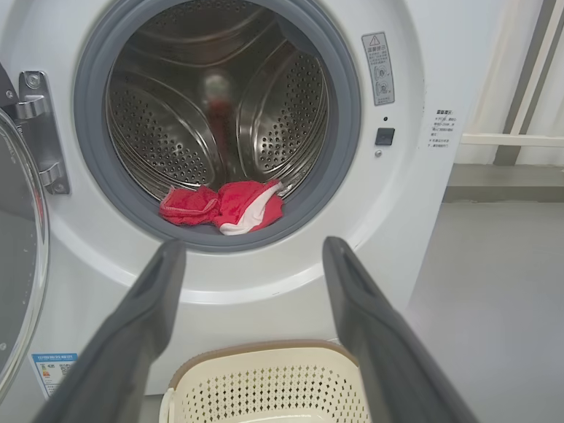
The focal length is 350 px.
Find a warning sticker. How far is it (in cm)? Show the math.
Pixel: (374, 41)
Endpoints: (373, 33), (387, 104)
Size in the image = √((387 - 373)² + (104 - 33)²) = 72 px
Real size ≈ 8.3 cm
Depth = focal length × real size / size in the image = 350 × 8.3 / 72 = 40.3 cm
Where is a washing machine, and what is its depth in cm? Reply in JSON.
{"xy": [40, 77], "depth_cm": 37.6}
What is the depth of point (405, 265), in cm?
53.4
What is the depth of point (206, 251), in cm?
50.8
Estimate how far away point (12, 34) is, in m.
0.346
